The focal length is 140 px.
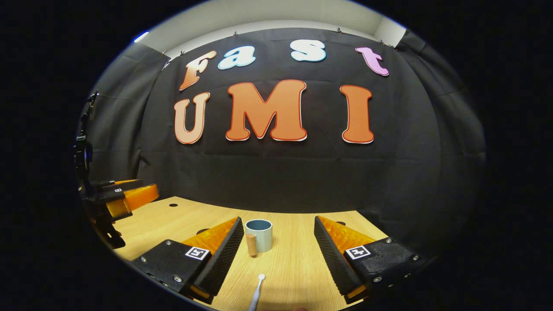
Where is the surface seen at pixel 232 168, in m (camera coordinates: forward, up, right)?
(0.638, -0.070, -0.208)

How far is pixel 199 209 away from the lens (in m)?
0.595

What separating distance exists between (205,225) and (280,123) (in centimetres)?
56.5

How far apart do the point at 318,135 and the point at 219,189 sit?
565mm

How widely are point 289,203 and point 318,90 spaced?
0.597 meters

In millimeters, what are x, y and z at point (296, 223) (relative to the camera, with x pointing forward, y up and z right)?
(493, -310, 80)

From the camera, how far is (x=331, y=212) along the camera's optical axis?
23.03 inches

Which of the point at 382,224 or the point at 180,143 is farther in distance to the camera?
the point at 180,143

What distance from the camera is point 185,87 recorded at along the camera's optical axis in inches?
25.55

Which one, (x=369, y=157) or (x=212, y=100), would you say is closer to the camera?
(x=369, y=157)

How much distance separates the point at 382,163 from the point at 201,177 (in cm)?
91.5

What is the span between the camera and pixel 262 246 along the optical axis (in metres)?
0.291

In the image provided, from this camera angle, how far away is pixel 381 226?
0.489 metres

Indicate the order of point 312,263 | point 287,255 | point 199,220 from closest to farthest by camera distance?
point 312,263
point 287,255
point 199,220

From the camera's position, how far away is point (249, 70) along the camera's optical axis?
0.580m

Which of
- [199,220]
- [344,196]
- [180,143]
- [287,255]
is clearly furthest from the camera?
[180,143]

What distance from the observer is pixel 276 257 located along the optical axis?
269 millimetres

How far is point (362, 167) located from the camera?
1.749 feet

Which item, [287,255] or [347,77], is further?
[347,77]

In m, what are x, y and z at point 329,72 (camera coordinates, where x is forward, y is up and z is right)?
(0.519, 0.451, 0.253)

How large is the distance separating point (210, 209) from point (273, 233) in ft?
1.252

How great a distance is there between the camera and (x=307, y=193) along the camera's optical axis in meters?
0.594

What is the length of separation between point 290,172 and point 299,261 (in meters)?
0.411
